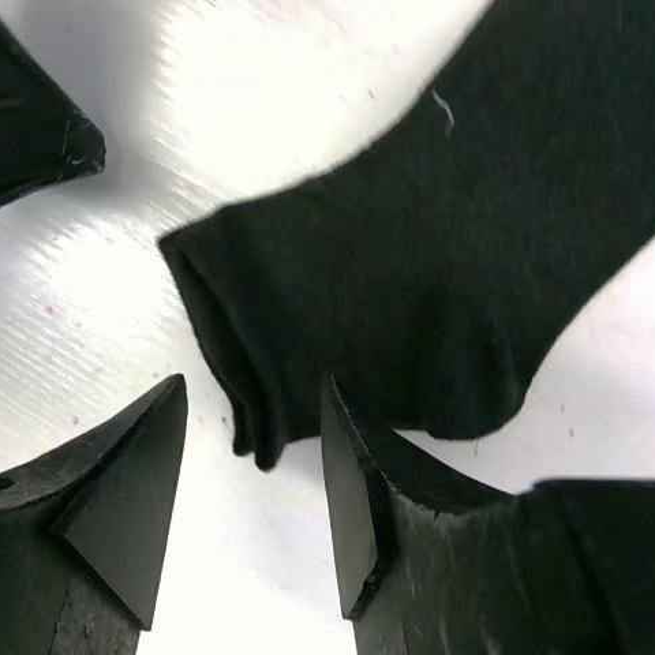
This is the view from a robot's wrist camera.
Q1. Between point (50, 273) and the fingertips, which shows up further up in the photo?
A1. Point (50, 273)

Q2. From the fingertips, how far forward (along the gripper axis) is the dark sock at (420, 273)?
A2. About 42 millimetres

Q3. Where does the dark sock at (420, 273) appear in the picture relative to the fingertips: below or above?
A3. Above

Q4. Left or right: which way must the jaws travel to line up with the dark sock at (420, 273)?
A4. Right

